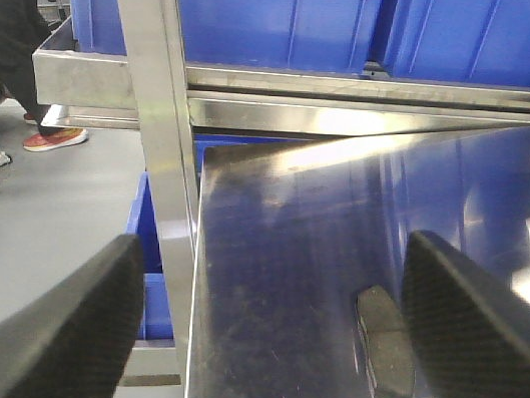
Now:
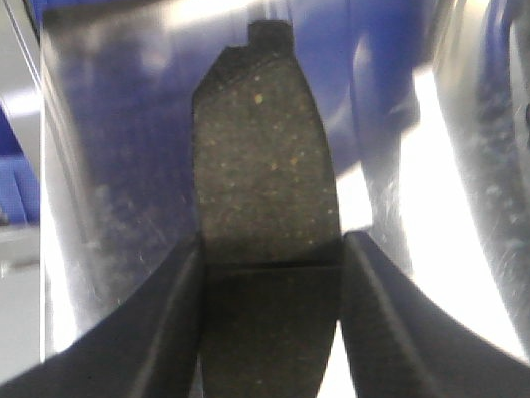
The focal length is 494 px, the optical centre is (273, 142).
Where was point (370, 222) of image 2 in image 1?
hidden
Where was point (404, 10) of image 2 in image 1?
[515, 168]
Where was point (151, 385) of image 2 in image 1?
on the gripper
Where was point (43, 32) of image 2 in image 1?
[203, 167]
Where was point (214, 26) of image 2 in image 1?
[339, 170]
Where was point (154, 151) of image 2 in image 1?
[284, 264]
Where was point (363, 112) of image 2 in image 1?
[476, 251]
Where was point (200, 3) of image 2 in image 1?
[328, 152]
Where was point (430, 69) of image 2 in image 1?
out of view
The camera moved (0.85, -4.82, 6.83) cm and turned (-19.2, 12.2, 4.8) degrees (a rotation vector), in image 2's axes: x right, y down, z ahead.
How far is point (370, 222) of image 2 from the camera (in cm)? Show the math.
Match in image 1: hidden, so can't triangulate
Depth by eye ≈ 36.0 cm
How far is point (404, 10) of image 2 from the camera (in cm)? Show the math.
Match in image 1: (515, 168)
Lens distortion: small
Corrected for the turn = (515, 168) rotated by (19.2, -12.2, -4.8) degrees = (397, -13)
Parallax in y = -13 − 10 = -23 px
Pixels from centre = -13 − 142 = -155 px
Depth = (focal length × move down − pixels from centre × move ahead) ÷ parallax = (494 × (-4.82) − (-155) × 6.83) ÷ (-23) = (-2381.08 − (-1058.65)) ÷ (-23) = -1322.43 ÷ (-23) = 57.5 cm
